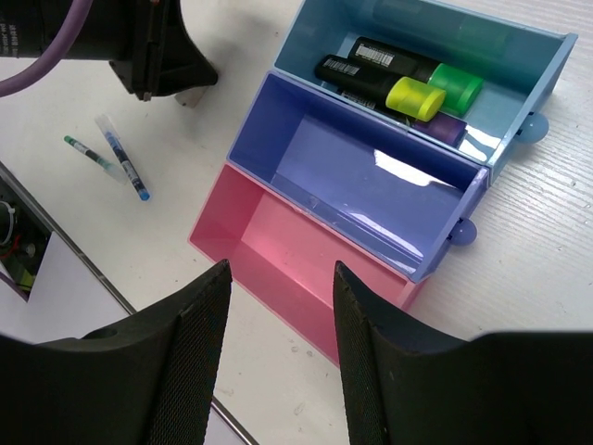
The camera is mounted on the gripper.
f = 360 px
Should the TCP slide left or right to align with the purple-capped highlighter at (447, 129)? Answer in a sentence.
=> To line up with the purple-capped highlighter at (447, 129), the gripper must shift right.
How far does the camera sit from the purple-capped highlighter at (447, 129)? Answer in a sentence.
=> From the lens, the purple-capped highlighter at (447, 129) is about 253 mm away.
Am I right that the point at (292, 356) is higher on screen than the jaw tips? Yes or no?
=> No.
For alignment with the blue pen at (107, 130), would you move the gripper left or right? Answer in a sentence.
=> Horizontally, the blue pen at (107, 130) is offset from the gripper to the left.
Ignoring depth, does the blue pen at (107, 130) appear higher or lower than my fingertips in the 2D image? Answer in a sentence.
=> The blue pen at (107, 130) is higher in the 2D image.
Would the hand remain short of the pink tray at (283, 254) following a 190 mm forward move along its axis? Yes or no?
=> No
